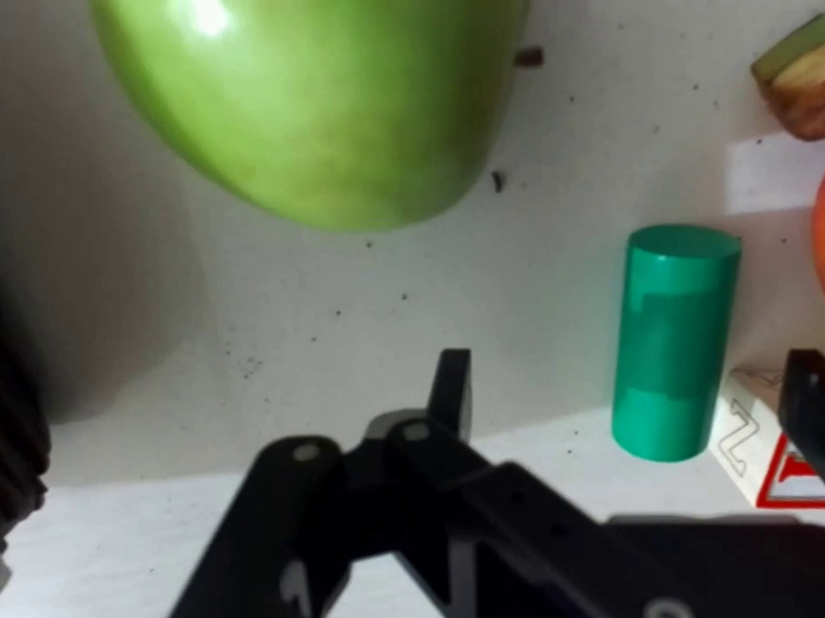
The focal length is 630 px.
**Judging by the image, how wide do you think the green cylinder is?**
Approximately 1.1 inches.

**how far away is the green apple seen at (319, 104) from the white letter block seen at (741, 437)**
I'd say 6.1 inches.

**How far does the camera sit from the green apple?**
The green apple sits about 4.0 inches away.

